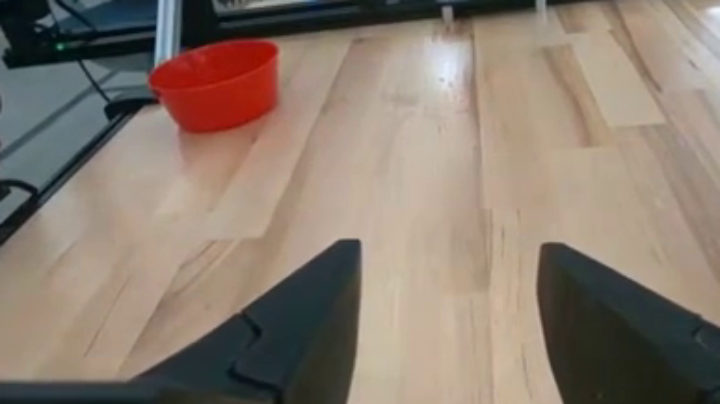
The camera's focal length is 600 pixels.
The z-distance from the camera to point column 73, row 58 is 81 cm.
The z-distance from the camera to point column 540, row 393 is 26 cm.
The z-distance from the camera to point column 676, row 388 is 6 cm.
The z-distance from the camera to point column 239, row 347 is 7 cm.
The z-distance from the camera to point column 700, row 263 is 30 cm.
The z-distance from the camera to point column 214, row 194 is 45 cm.
